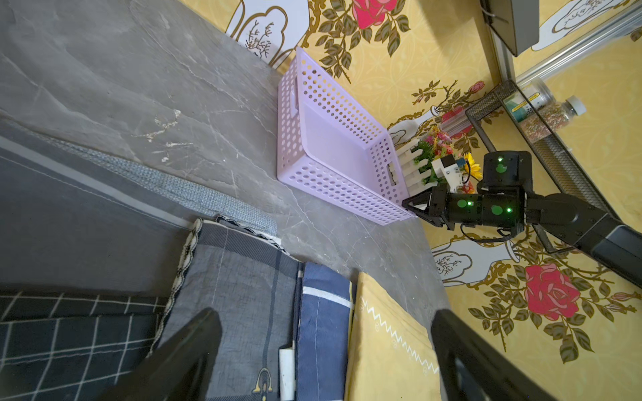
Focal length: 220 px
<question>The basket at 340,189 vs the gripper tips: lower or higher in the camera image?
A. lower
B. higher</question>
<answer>B</answer>
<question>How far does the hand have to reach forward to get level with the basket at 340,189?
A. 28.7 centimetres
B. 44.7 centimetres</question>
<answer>A</answer>
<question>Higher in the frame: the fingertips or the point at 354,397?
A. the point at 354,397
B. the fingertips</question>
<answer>B</answer>
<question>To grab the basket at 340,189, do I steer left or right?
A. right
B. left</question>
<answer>A</answer>
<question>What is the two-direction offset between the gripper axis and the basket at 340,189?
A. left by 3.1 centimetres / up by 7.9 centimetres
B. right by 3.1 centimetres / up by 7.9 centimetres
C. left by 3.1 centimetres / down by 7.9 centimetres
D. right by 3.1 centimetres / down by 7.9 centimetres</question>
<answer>D</answer>
